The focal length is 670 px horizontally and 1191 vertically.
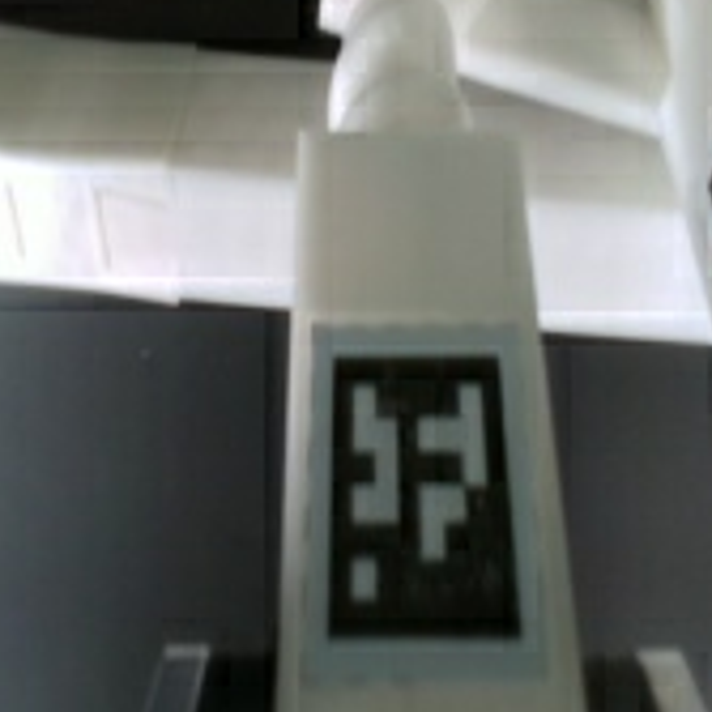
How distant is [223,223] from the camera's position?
148 mm

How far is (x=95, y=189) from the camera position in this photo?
0.147 meters

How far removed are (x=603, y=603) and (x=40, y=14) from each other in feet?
0.668

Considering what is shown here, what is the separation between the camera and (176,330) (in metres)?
0.201

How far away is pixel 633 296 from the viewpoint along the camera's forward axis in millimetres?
152

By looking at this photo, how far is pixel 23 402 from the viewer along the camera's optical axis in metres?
0.216

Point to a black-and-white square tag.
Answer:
[424, 500]

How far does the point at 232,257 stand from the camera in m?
0.151

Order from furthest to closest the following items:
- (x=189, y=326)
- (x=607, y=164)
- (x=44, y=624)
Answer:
1. (x=44, y=624)
2. (x=189, y=326)
3. (x=607, y=164)

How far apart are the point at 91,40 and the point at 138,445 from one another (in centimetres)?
8.2

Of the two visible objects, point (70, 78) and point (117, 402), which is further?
point (117, 402)

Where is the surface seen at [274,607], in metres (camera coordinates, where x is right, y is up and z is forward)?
(-0.030, -0.052, 0.248)

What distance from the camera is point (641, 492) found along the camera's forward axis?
8.53 inches

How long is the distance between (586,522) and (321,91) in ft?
0.414

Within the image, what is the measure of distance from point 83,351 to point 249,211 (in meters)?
0.086

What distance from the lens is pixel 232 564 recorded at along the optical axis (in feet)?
0.789

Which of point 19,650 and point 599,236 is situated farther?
point 19,650

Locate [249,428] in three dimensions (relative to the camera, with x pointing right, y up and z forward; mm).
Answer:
(-34, -13, 215)
